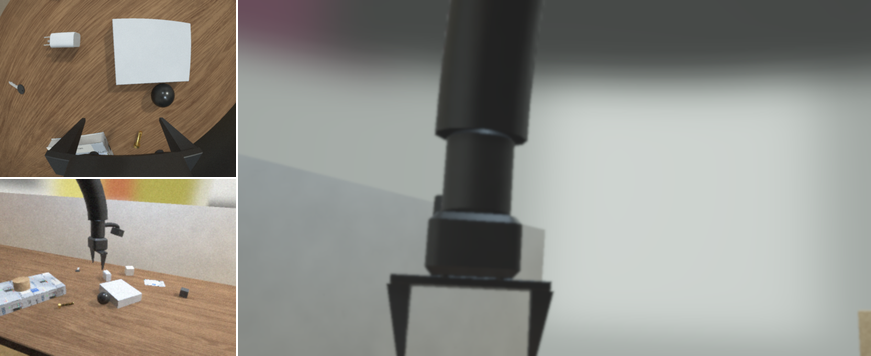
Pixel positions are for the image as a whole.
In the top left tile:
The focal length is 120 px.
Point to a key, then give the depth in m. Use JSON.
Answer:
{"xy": [18, 87], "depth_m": 0.208}

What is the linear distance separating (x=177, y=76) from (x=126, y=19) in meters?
0.117

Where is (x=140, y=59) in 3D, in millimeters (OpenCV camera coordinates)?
(32, -42, 171)

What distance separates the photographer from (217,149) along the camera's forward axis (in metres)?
0.344

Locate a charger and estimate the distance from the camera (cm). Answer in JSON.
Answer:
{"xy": [64, 40], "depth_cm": 15.3}

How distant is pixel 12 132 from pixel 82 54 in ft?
1.110

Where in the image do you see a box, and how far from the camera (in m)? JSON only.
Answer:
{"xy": [151, 50], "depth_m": 0.167}

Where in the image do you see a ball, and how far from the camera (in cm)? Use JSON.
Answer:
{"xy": [162, 95], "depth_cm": 18.1}

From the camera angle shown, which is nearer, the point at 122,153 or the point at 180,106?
the point at 180,106

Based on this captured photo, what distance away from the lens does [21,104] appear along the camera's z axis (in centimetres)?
22.6

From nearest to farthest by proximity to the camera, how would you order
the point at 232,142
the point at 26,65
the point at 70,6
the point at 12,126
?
1. the point at 70,6
2. the point at 26,65
3. the point at 12,126
4. the point at 232,142

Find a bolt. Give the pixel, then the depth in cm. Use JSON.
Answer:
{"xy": [137, 143], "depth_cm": 25.0}

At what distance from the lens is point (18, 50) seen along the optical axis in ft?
0.605

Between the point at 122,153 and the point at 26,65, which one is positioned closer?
the point at 26,65

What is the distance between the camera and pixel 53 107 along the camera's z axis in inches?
8.99

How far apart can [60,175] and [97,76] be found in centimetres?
39.4

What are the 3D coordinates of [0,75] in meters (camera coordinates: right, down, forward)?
(-0.293, -0.033, 0.198)

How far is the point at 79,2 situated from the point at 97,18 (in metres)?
0.046

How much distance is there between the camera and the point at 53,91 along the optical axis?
0.710 feet

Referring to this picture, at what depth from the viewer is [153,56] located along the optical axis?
170 millimetres

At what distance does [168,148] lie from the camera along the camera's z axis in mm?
277

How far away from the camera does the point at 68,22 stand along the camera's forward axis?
0.175 m
